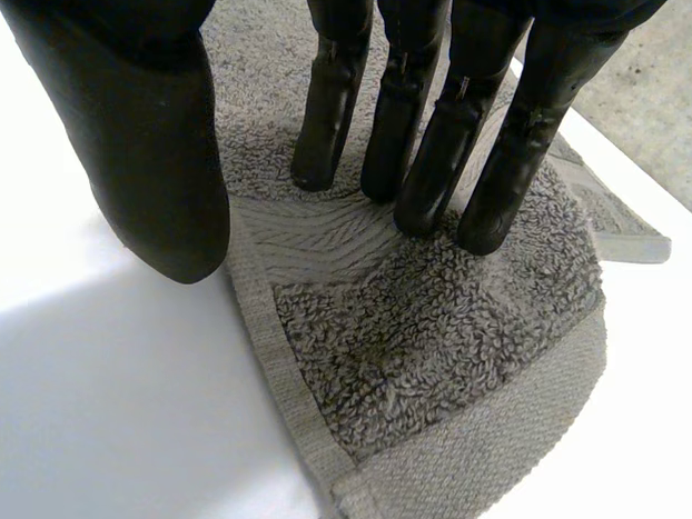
For this image, determine the depth of the spot at pixel (636, 157). In cm, please. Just the number. Answer: 56.4
What's the range from the camera to the spot at pixel (670, 91)? In cm, please. Just the number. Answer: 52.7
Does the spot at pixel (652, 127) lie beyond 80 centimeters of the camera? (Y/N) Answer: N.
Distance from the spot at pixel (625, 137) to the spot at pixel (676, 23)? In cm, please. Just the number. Answer: 13.1
The spot at pixel (678, 121) closer than 20 centimeters to the lens? (Y/N) Answer: N.
The spot at pixel (594, 151) is how far from the spot at pixel (678, 121)? In cm, please. Just the number. Answer: 11.1
I'm wondering how far the spot at pixel (636, 157) is from the spot at pixel (652, 127). In cm, please. Just the number. Answer: 3.9
